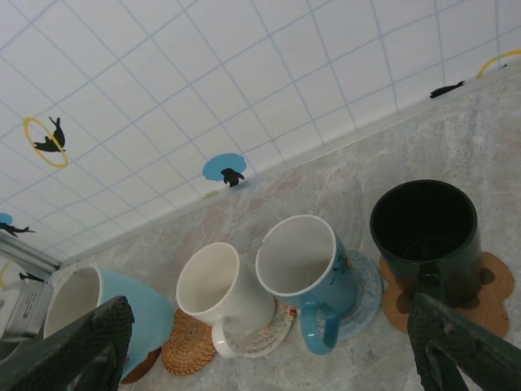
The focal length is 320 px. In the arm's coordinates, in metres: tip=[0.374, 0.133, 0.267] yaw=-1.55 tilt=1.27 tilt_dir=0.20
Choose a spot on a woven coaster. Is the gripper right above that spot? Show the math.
Woven coaster: pixel (189, 352)
Going straight down, the gripper lands: below the picture
Offset right in the picture ≈ -0.266 m
Offset up in the picture ≈ 0.101 m
Picture right, in the arm's axes = (cos(yaw), sin(yaw)) = (cos(-1.55), sin(-1.55)) = (0.021, -1.000)
Picture up, in the arm's axes = (-sin(yaw), cos(yaw)) = (1.000, 0.021)
Move = offset right × picture right + offset up × picture up = -0.266 × (0.021, -1.000) + 0.101 × (1.000, 0.021) = (0.095, 0.268) m
Goal = tip + move = (0.374, 0.133) + (0.095, 0.268) = (0.469, 0.401) m
Distance to move = √(0.095² + 0.268²) = 0.284 m
Lined up (within 0.02 m)? 0.284 ≥ 0.02, so no
